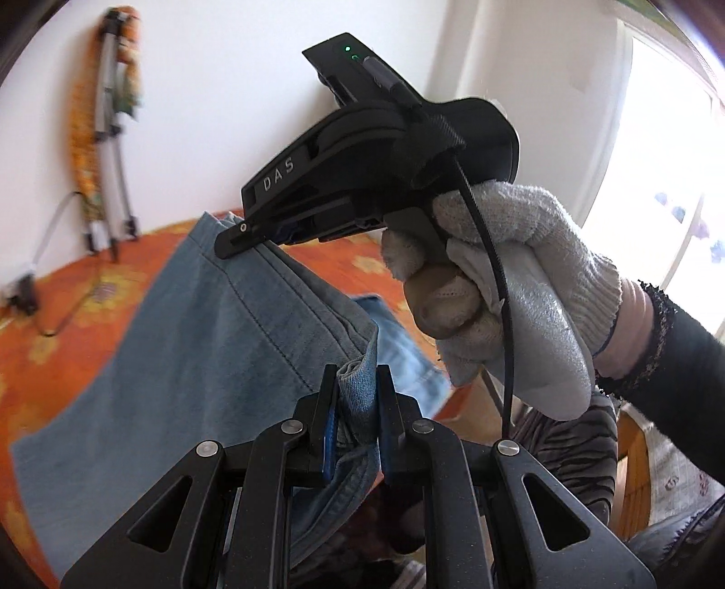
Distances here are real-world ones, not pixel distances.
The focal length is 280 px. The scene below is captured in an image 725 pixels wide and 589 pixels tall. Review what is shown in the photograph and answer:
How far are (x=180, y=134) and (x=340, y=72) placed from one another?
61.2 cm

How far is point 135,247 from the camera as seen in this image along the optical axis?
0.44 metres

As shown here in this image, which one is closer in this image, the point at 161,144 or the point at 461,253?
the point at 461,253

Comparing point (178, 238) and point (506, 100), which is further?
point (506, 100)

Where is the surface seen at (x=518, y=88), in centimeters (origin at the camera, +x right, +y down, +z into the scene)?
(62.3, -84.1, 71.4)

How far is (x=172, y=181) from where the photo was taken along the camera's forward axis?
52.1 cm

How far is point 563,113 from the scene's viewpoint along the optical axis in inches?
24.75

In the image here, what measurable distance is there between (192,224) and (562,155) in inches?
47.30

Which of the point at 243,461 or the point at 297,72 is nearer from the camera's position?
the point at 243,461

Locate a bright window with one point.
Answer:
(657,181)

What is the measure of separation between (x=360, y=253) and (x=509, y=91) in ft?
3.14

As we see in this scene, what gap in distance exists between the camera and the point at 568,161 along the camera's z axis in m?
0.71

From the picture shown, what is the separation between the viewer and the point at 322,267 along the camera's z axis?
1.706 feet

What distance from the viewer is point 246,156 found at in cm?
63.9

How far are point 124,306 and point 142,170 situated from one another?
35.3 centimetres

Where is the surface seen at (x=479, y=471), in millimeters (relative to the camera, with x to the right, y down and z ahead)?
(33, 47, 62)

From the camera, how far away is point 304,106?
662 mm

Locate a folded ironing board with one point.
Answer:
(107, 136)

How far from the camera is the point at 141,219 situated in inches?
19.85
